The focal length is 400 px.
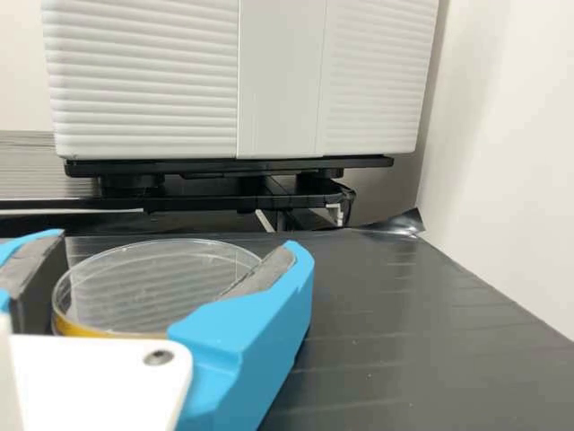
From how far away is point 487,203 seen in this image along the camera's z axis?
0.366m

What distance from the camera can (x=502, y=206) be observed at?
1.152 feet

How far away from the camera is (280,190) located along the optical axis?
40.0 centimetres

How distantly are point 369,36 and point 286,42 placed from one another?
0.072 m

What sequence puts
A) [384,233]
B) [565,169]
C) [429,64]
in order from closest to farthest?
[384,233]
[565,169]
[429,64]

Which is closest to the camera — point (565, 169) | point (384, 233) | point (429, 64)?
point (384, 233)

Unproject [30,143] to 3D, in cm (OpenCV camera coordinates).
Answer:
(-36.5, -10.3, 58.0)

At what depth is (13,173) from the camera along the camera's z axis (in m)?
0.407

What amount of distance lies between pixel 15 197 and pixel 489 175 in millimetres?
405

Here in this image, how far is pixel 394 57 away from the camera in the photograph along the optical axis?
0.344 m

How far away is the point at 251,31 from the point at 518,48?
21.1cm

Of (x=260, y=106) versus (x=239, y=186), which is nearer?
(x=260, y=106)

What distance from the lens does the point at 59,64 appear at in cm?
25.7

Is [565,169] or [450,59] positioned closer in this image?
[565,169]

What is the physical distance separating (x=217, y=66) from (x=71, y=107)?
102mm

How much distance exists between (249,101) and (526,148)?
224 mm

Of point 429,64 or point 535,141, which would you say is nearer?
point 535,141

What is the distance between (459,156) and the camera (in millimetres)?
389

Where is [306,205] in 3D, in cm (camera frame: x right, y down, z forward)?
(1.9, -1.0, 39.3)

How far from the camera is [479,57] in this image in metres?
0.355

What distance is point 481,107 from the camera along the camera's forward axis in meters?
0.360

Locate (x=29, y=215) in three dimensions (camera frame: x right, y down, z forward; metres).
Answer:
(-0.215, 0.001, 0.340)

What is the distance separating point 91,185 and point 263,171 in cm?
16.4
